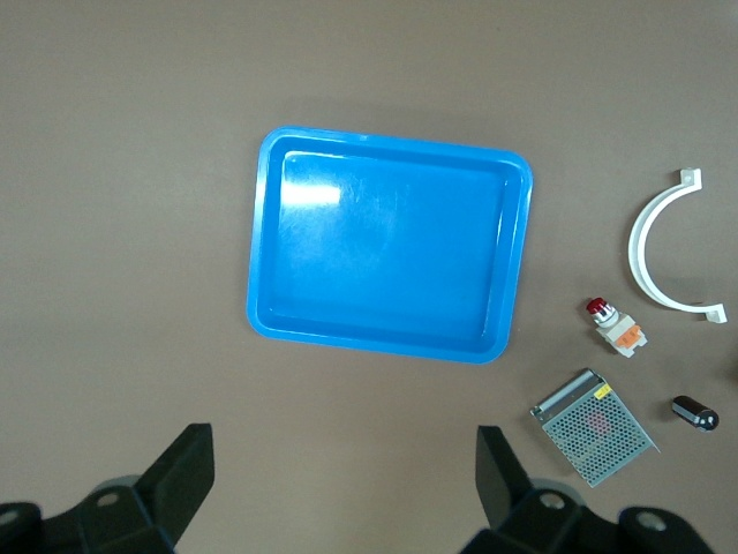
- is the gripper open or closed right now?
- the gripper is open.
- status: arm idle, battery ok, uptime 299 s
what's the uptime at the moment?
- the uptime is 299 s.
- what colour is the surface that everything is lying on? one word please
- taupe
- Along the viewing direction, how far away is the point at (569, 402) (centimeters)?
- 56.8 cm
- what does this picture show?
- a blue plastic tray sits on a plain brownish-grey surface, with a white curved piece, a red-topped button switch, a metal power supply and a small black cylinder to its right, and two black gripper fingers at the bottom.
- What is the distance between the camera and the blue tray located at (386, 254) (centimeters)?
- 58.3 cm
